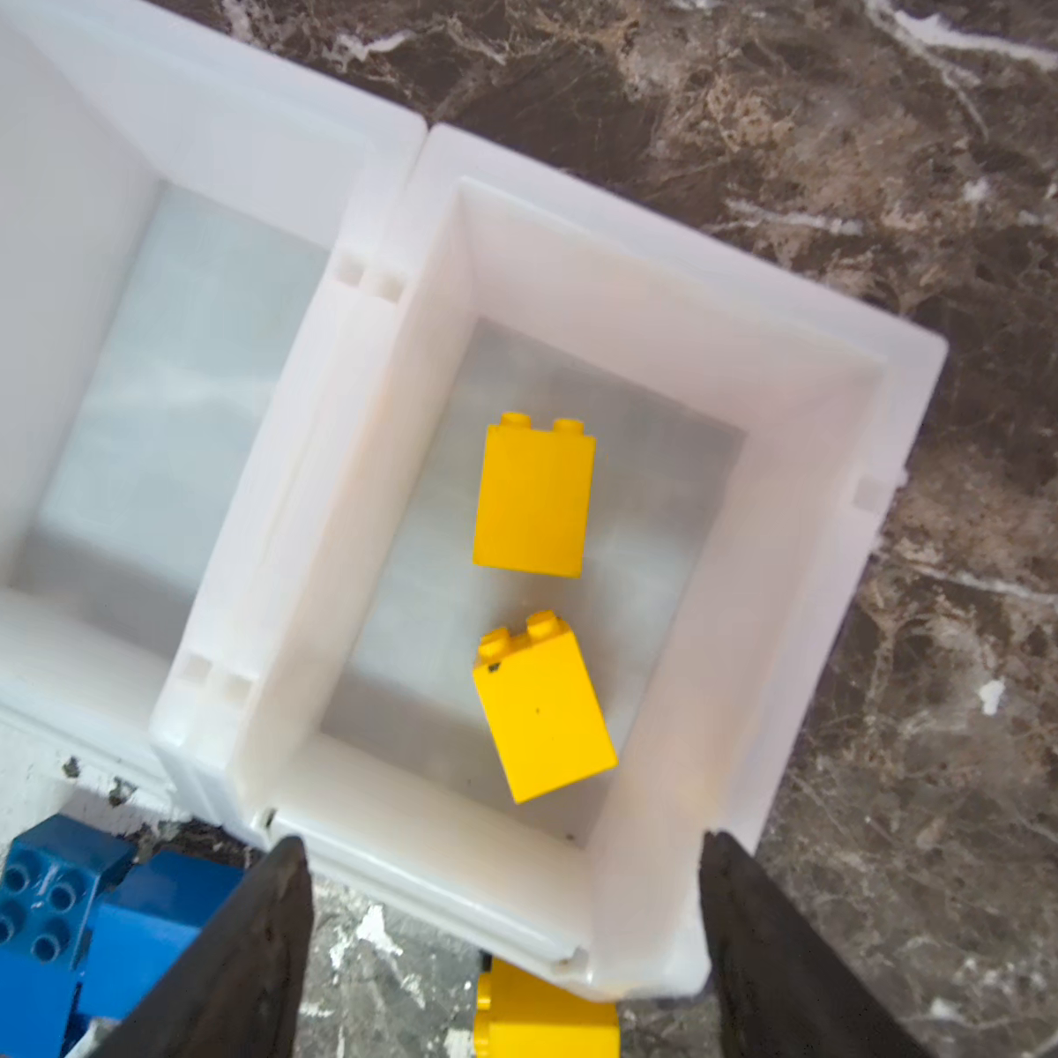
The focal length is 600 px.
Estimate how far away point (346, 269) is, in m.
0.130
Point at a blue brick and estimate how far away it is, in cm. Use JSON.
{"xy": [68, 861], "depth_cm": 19.3}
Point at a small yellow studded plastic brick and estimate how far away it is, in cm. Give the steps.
Pixel: (532, 1019)
Opposite edges: (478, 1008), (615, 1008)
Size in pixels = 615 - 478 = 137 px
Actual size ~ 4.2 cm
Depth = focal length * actual size / size in pixels = 600 * 4.2 / 137 = 18.4 cm
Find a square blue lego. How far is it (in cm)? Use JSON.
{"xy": [150, 916], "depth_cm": 17.9}
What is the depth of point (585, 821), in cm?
20.2
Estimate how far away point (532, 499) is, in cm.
17.1
